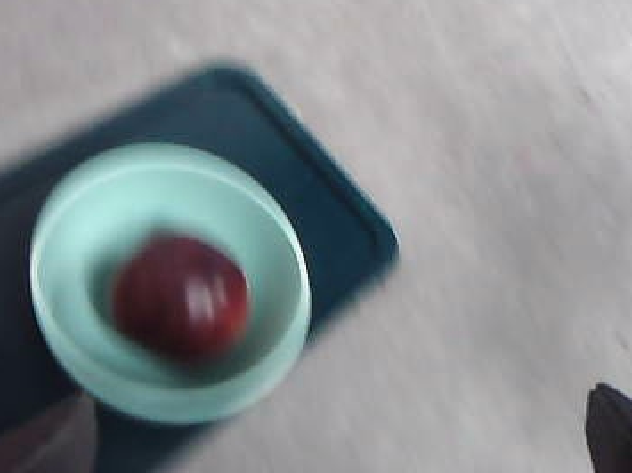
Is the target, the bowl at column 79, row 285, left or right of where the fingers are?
Left
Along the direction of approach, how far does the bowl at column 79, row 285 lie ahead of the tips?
About 0.236 m
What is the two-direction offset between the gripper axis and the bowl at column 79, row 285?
Left 0.124 m, down 0.090 m
